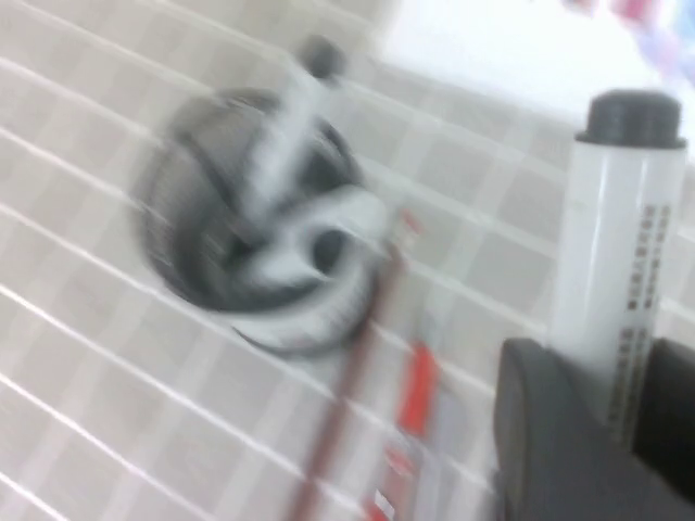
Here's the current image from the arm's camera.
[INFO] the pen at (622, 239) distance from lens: 96 mm
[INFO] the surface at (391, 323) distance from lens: 339 mm
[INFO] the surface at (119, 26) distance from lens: 446 mm
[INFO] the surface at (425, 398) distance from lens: 322 mm
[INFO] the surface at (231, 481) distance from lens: 321 mm
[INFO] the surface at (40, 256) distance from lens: 388 mm
